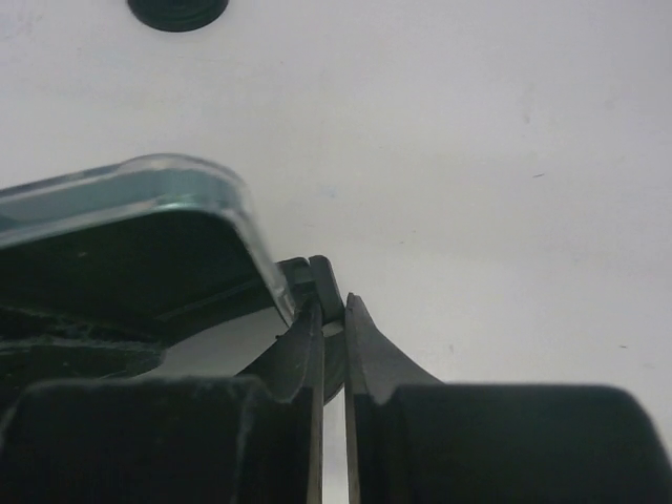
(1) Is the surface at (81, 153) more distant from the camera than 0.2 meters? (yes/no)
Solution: yes
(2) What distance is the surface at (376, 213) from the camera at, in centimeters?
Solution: I'd estimate 38.4 centimeters.
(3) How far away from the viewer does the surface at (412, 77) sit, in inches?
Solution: Looks like 17.4 inches.
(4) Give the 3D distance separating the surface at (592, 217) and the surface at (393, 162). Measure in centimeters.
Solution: Just about 20.3 centimeters.
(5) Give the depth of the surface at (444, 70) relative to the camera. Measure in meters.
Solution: I'd say 0.448 meters.
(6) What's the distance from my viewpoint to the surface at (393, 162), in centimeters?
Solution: Estimated at 40.4 centimeters.
